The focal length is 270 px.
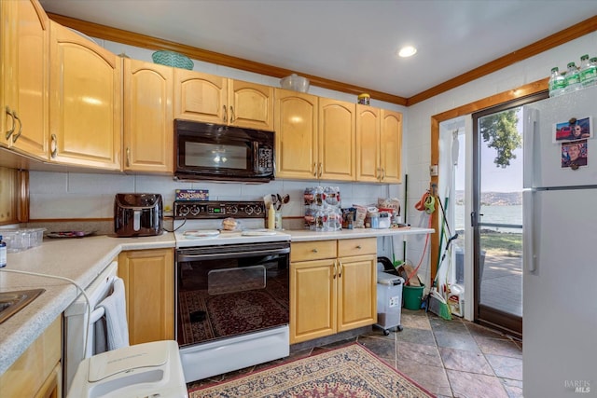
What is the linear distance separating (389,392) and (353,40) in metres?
2.50

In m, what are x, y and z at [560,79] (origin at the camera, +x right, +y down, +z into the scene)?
(1.55, -0.71, 1.58)

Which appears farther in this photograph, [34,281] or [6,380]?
[34,281]

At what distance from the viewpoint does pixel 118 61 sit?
1.78m

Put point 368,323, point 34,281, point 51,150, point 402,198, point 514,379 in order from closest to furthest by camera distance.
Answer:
point 34,281 < point 51,150 < point 514,379 < point 368,323 < point 402,198

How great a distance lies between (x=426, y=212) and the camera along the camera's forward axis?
2.99 metres

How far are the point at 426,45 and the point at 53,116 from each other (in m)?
2.62

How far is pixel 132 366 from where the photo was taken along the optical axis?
66 centimetres

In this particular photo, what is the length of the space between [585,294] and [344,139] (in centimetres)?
190

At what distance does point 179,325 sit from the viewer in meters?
1.69

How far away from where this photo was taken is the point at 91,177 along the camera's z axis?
198 cm

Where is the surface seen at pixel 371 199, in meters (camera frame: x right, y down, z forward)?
(0.85, 0.00, 3.10)

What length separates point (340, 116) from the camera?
8.36 feet

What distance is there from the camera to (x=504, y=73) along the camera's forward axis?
2375 millimetres

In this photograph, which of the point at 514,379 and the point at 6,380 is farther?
the point at 514,379

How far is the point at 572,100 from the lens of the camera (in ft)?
4.47

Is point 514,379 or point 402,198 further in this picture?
point 402,198

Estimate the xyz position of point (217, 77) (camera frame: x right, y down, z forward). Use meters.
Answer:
(-0.61, -0.92, 2.03)

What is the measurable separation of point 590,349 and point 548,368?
246mm

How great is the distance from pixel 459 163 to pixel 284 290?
2.28 meters

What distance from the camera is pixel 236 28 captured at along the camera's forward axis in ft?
6.48

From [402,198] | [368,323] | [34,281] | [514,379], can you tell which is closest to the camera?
[34,281]

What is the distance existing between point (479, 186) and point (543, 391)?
170 centimetres
